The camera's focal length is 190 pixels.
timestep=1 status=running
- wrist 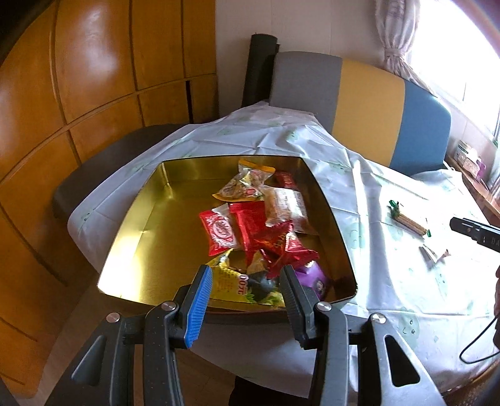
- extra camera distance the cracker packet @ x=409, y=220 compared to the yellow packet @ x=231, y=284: 89 millimeters
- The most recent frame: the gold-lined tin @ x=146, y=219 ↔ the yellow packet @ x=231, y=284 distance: 197 millimeters
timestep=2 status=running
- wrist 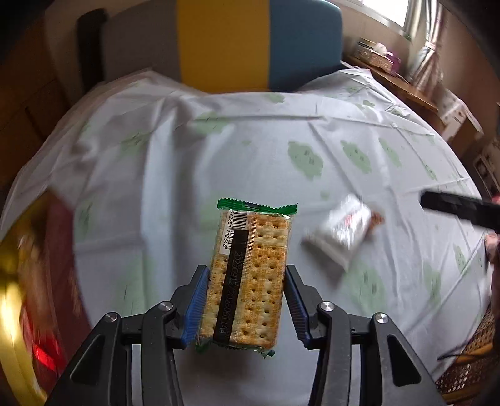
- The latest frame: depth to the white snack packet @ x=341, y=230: 165 millimeters
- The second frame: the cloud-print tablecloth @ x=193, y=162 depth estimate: 210 millimeters
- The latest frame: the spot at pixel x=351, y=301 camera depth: 142 millimeters
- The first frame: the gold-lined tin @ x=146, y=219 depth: 291 millimeters
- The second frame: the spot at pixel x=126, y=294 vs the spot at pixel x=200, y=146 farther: the spot at pixel x=200, y=146
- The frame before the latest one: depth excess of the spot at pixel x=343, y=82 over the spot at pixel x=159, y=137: 129 millimeters
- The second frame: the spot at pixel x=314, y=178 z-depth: 210 millimeters
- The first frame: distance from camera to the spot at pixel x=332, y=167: 402 millimeters
